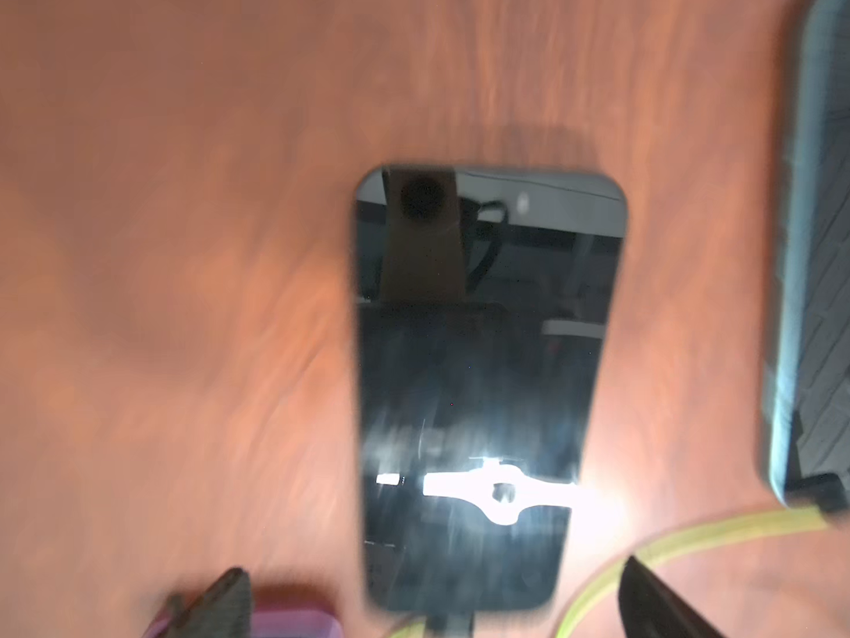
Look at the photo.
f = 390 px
To point right at the dark textured phone near (x=487, y=251), I need to shift 14 mm to the right and 61 mm up.
For the fingertips to be even with the dark textured phone near (x=487, y=251), the arm must advance 55 mm.
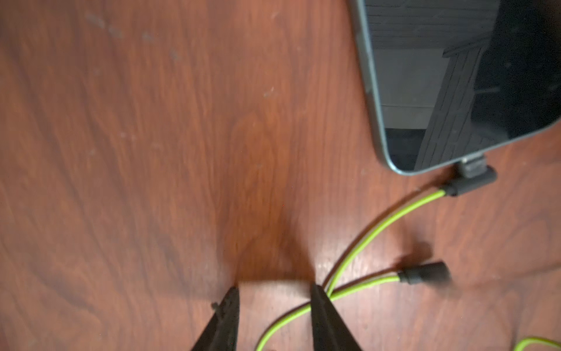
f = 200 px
To point right at the phone, I need to shift 70 mm to the right and 92 mm up.
For the fingertips to be even with the phone, the arm must advance 23 mm.
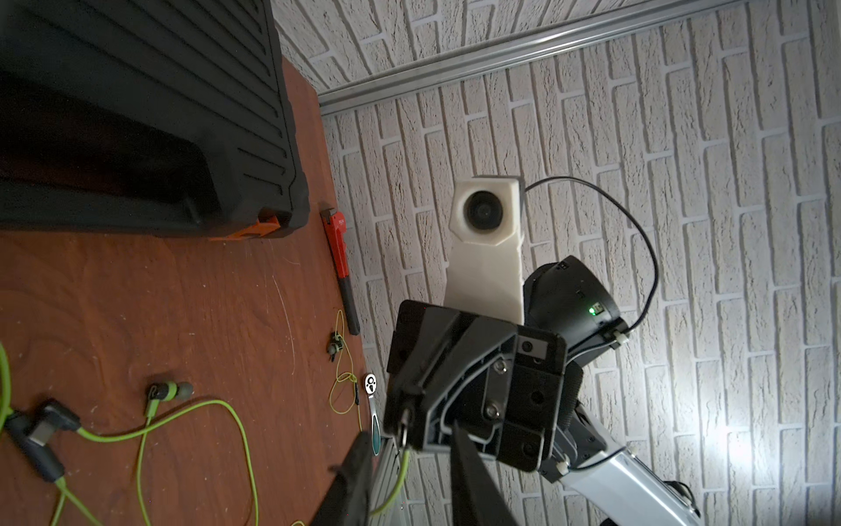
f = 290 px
To point right at the large black ribbed case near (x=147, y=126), I need to shift 136 mm to the left and 82 mm up.
For the fingertips to be even with the large black ribbed case, the arm must advance 102 mm.
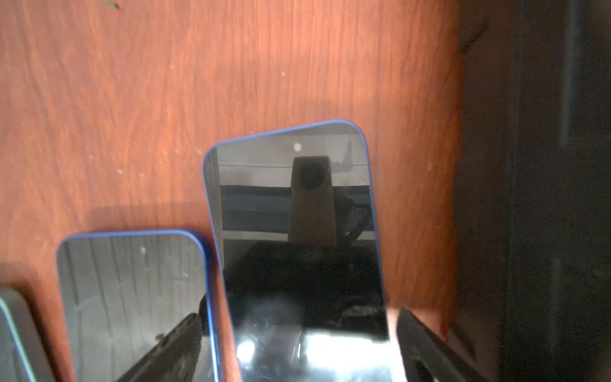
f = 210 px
To point right at the blue-edged phone near (x=134, y=283), I need to shift 86 mm to the left and 1 mm up.
For the fingertips to be even with the blue-edged phone near (x=134, y=283), the arm must advance 17 mm.
